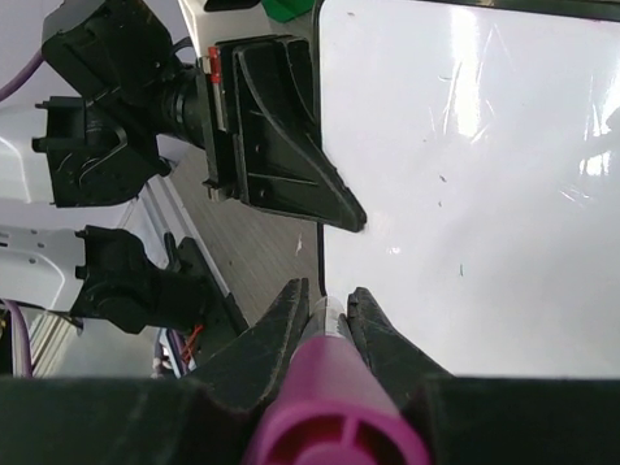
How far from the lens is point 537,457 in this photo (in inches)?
1.18

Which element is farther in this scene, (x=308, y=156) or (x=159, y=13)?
(x=159, y=13)

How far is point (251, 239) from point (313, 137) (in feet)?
0.866

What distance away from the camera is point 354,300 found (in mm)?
127

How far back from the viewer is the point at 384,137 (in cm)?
27.2

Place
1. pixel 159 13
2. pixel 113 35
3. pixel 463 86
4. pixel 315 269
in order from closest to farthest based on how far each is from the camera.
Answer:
pixel 463 86 → pixel 113 35 → pixel 315 269 → pixel 159 13

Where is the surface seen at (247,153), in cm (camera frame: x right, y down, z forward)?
(-3.8, -4.8, 31.2)

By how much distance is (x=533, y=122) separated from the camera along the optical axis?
8.00 inches

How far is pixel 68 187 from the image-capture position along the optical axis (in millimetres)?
375

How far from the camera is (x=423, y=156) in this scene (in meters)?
0.255

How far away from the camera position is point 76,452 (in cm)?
3.2

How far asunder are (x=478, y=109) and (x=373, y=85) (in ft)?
0.213

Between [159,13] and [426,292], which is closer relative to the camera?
[426,292]

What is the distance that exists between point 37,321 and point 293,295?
101.8 centimetres

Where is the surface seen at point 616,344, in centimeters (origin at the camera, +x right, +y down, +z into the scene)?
(12.7, 4.7, 20.2)

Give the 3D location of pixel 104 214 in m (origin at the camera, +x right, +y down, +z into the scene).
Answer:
(-0.320, -0.028, 0.810)

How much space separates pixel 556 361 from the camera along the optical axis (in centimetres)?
23.1

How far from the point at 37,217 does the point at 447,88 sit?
703 mm

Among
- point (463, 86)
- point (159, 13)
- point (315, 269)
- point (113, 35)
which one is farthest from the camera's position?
point (159, 13)

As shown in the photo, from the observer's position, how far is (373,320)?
0.366 feet

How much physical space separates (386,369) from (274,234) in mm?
446

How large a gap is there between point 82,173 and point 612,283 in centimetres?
33.7

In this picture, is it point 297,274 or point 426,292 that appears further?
point 297,274
